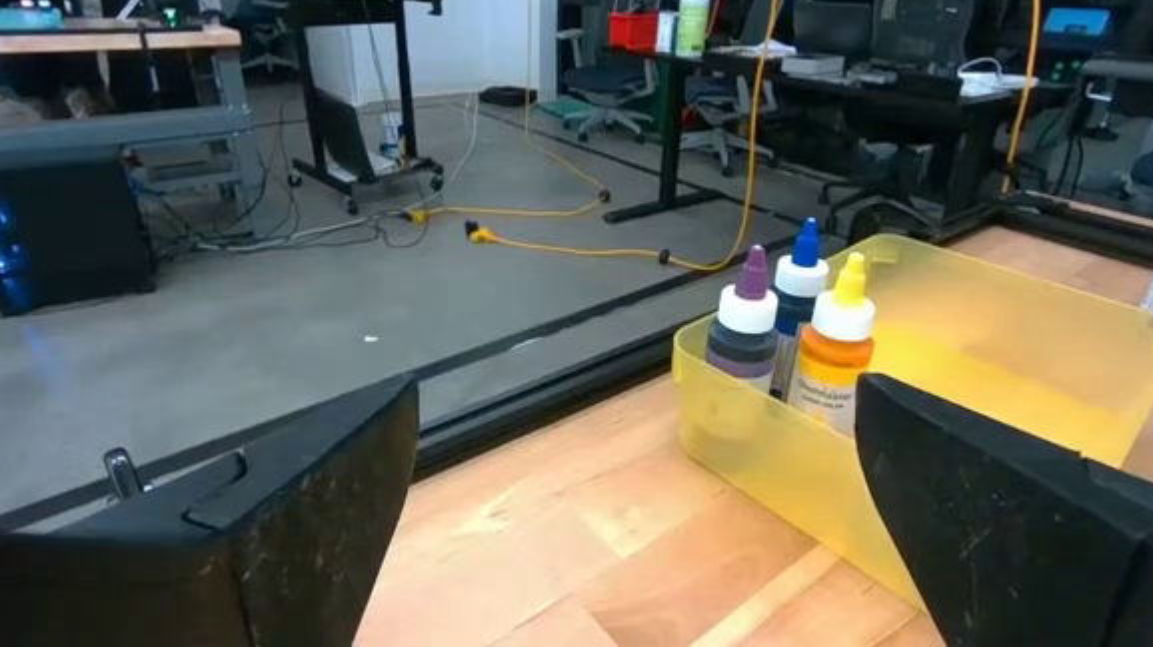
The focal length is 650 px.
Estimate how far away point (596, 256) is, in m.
2.65
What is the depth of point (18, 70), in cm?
229.0
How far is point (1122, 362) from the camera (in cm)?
38.7
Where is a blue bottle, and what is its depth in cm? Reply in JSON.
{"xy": [800, 286], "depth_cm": 34.3}
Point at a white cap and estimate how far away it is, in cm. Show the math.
Pixel: (746, 316)
Opposite edges: (721, 307), (776, 316)
Apparent span = √((776 - 721)² + (316 - 307)²) = 56 px
Real span ≈ 2.6 cm
Distance = focal length × real span / apparent span = 650 × 2.6 / 56 = 30.2 cm
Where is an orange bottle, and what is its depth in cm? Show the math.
Pixel: (836, 354)
Opposite edges: (804, 332), (872, 349)
Apparent span = √((872 - 804)² + (349 - 332)²) = 70 px
Real span ≈ 3.2 cm
Distance = focal length × real span / apparent span = 650 × 3.2 / 70 = 29.7 cm
